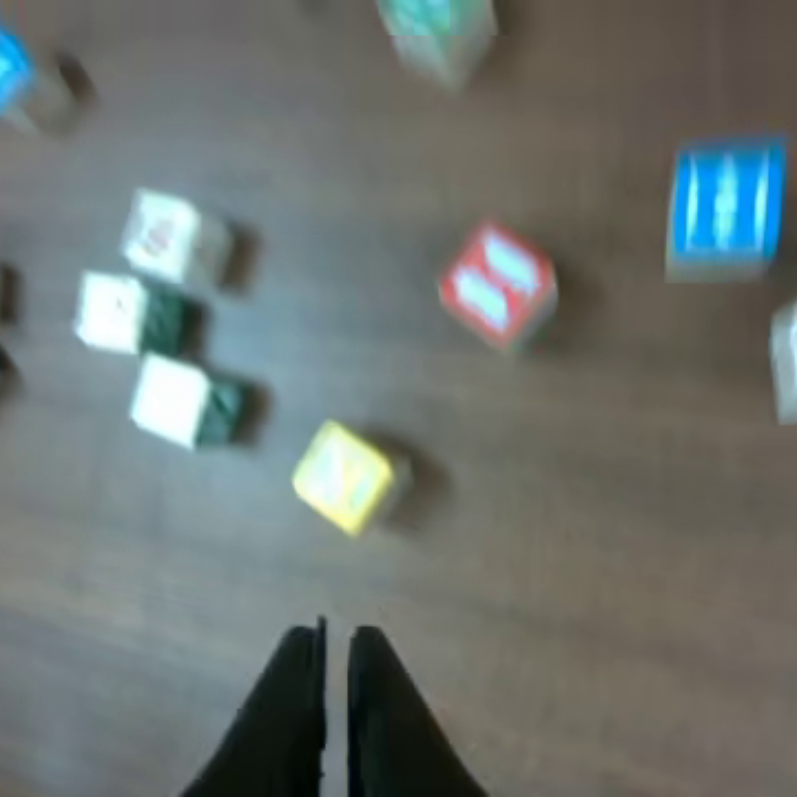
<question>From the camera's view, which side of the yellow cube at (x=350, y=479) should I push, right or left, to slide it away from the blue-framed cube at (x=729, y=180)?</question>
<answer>right</answer>
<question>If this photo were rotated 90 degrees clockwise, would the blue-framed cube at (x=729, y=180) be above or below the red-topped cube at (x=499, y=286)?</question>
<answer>below</answer>
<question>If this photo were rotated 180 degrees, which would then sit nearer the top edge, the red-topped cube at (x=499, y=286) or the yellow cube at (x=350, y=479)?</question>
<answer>the yellow cube</answer>
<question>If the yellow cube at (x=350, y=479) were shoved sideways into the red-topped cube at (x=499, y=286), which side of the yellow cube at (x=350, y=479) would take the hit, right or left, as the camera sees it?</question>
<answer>right</answer>
